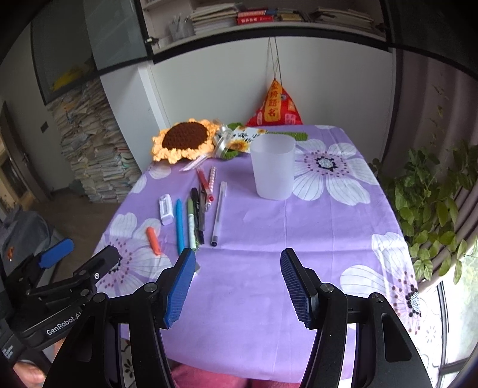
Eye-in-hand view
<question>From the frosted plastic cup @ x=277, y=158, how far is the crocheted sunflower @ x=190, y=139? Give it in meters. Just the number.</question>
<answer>0.269</answer>
